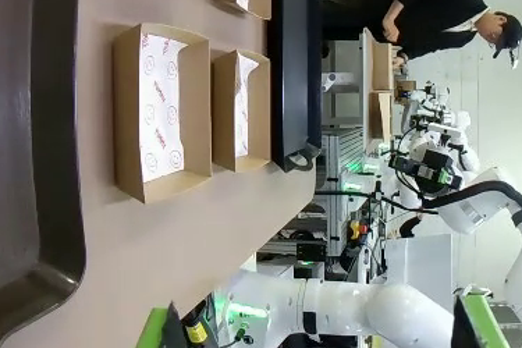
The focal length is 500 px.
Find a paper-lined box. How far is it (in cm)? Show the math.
Pixel: (162, 63)
Edges: (162, 25), (162, 198)
Size in pixels = 198 - 25 = 173 px
Physical size: about 15.8 cm
Depth = focal length * physical size / size in pixels = 500 * 15.8 / 173 = 45.7 cm
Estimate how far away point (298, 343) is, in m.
2.342
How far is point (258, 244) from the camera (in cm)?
77.9
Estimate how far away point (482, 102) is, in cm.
457.3
